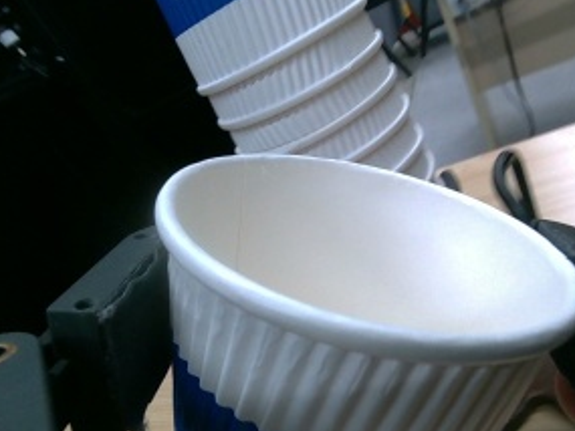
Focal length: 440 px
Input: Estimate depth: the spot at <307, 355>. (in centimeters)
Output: 5.4 centimeters.
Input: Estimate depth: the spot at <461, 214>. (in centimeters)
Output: 10.3 centimeters.
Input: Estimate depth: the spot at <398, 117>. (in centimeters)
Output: 17.6 centimeters.
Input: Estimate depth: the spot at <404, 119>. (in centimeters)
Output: 18.0 centimeters.
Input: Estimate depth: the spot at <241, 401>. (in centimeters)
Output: 6.2 centimeters.
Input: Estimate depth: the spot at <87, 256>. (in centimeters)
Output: 124.3 centimeters.
